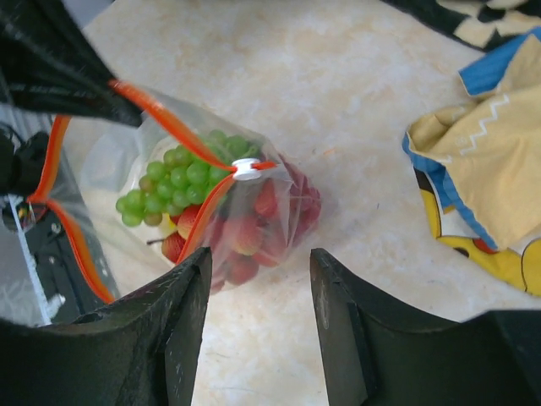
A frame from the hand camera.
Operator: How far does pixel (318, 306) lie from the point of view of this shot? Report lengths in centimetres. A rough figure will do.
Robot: 13
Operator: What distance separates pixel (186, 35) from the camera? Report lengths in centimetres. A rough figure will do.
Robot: 53
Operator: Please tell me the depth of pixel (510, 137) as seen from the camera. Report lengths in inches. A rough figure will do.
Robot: 13
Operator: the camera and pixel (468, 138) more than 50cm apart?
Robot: no
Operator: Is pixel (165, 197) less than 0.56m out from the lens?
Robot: yes
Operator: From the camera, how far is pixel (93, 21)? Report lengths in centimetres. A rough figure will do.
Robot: 60
